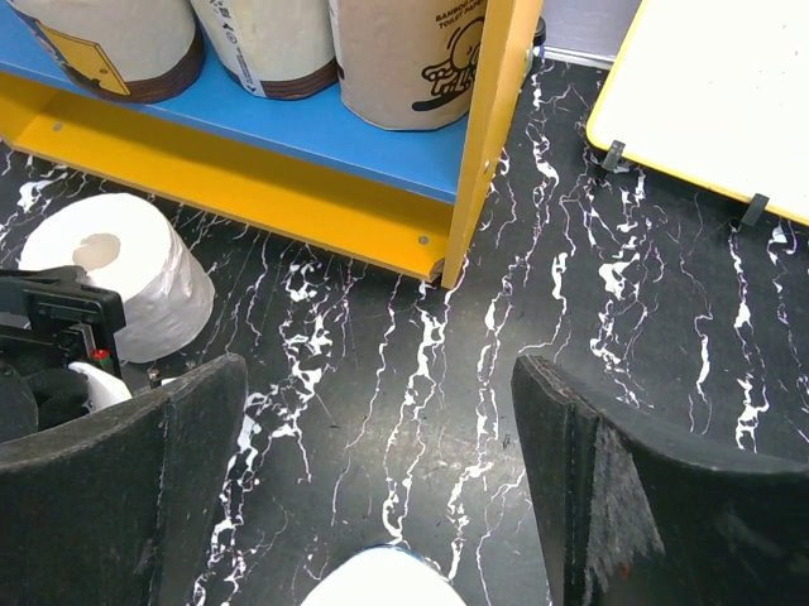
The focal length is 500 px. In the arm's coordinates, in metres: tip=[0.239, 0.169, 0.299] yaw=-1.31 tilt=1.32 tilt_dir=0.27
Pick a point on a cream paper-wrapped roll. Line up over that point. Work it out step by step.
Cream paper-wrapped roll: pixel (133, 51)
Going straight down, the gripper lands at: (401, 477)
Error right in the image ≈ -0.171 m
Error up in the image ≈ 0.246 m
Image right, in the arm's axes = (cos(yaw), sin(yaw)) = (cos(-1.31), sin(-1.31)) = (0.258, -0.966)
Image up, in the arm's axes = (-sin(yaw), cos(yaw)) = (0.966, 0.258)
Move = error right × image right + error up × image up = -0.171 × (0.258, -0.966) + 0.246 × (0.966, 0.258) = (0.194, 0.229) m
Target = tip + move = (0.239, 0.169) + (0.194, 0.229) = (0.433, 0.398) m
Distance to move = √(0.194² + 0.229²) = 0.300 m
Already lined up (within 0.02 m)? 0.300 ≥ 0.02, so no
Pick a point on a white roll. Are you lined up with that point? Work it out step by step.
White roll: pixel (114, 234)
Going straight down, the gripper lands at: (401, 477)
Error right in the image ≈ -0.218 m
Error up in the image ≈ 0.168 m
Image right, in the arm's axes = (cos(yaw), sin(yaw)) = (cos(-1.31), sin(-1.31)) = (0.258, -0.966)
Image up, in the arm's axes = (-sin(yaw), cos(yaw)) = (0.966, 0.258)
Move = error right × image right + error up × image up = -0.218 × (0.258, -0.966) + 0.168 × (0.966, 0.258) = (0.106, 0.254) m
Target = tip + move = (0.239, 0.169) + (0.106, 0.254) = (0.345, 0.423) m
Distance to move = √(0.106² + 0.254²) = 0.275 m
Lined up (within 0.02 m)? 0.275 ≥ 0.02, so no
